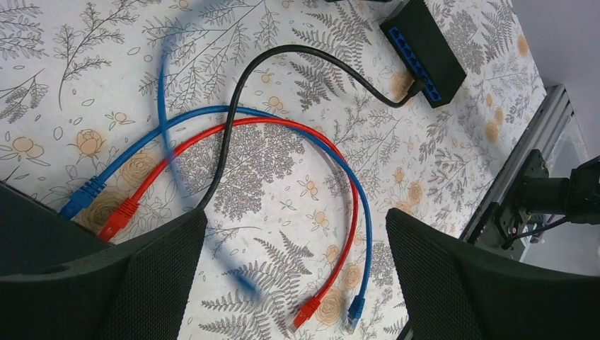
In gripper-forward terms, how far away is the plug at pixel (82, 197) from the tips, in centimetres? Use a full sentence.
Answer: Projected onto the approach axis, the distance from the fingertips to the plug at pixel (82, 197) comes to 4.2 centimetres.
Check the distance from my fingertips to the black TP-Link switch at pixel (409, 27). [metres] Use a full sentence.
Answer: The Euclidean distance from the gripper fingertips to the black TP-Link switch at pixel (409, 27) is 0.339 metres.
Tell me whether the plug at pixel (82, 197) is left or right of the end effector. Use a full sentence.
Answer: The plug at pixel (82, 197) is positioned to the gripper's left.
